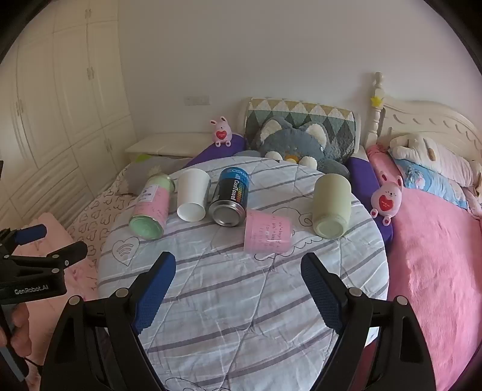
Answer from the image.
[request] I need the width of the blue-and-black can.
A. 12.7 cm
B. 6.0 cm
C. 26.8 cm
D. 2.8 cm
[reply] B.
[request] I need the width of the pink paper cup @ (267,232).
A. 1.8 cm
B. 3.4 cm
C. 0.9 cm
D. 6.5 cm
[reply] D.
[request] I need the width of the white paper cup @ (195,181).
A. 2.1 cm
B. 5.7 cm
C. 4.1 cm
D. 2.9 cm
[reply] B.
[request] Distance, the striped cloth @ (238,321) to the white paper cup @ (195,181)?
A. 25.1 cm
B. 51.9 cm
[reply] A.
